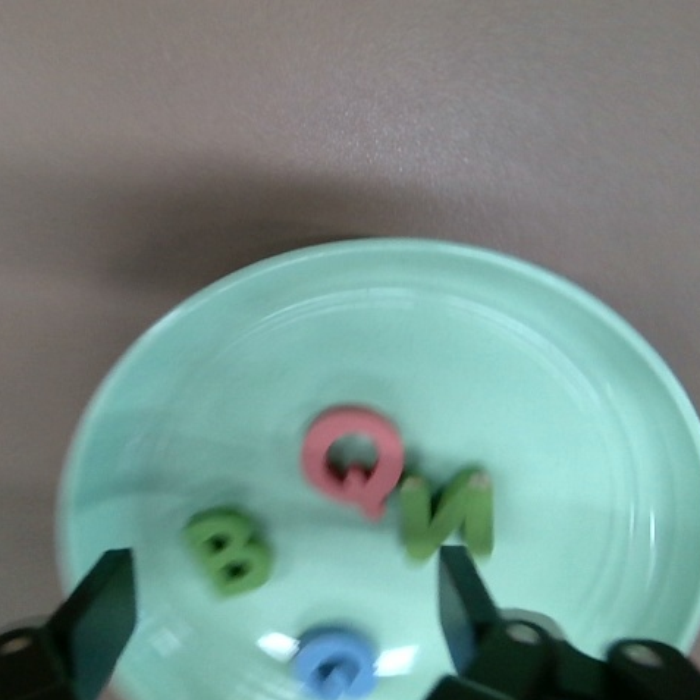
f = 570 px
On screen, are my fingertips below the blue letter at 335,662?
no

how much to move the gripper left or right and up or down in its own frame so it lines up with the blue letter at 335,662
right 1.5 centimetres and down 5.5 centimetres

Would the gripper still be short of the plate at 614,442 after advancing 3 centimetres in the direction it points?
no

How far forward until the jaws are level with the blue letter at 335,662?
3.3 centimetres

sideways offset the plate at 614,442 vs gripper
right 10.3 centimetres

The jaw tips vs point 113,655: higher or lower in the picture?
higher

